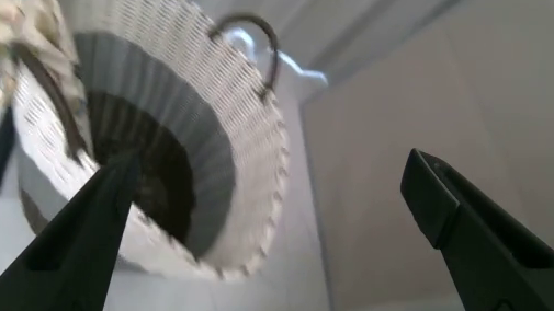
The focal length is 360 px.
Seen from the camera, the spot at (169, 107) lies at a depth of 73.2 cm.
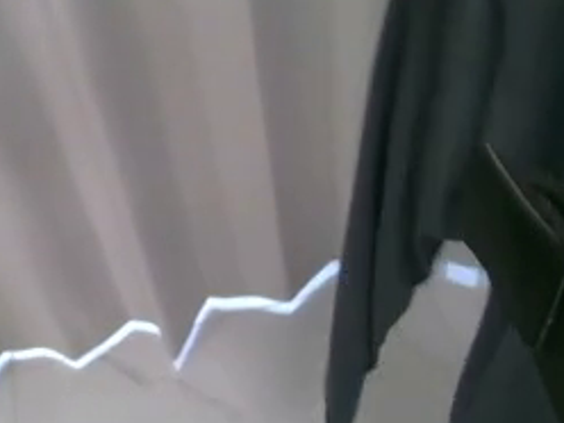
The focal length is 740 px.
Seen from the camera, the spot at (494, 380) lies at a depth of 57.0 cm.
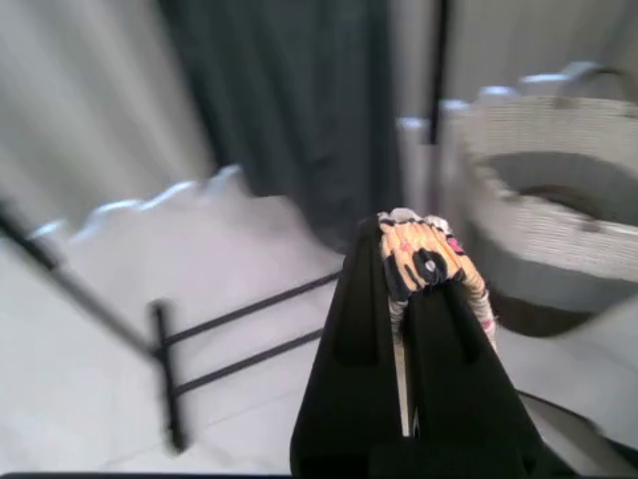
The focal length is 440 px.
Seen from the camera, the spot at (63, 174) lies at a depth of 131.9 cm.
